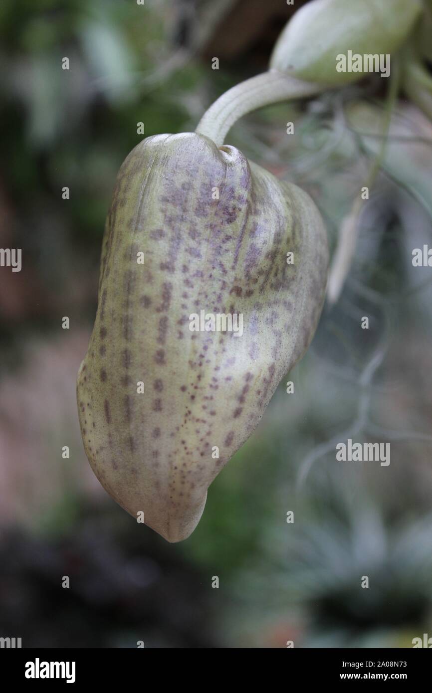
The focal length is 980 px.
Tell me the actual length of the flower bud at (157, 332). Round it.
Approx. 2 inches

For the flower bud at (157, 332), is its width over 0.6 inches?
Yes

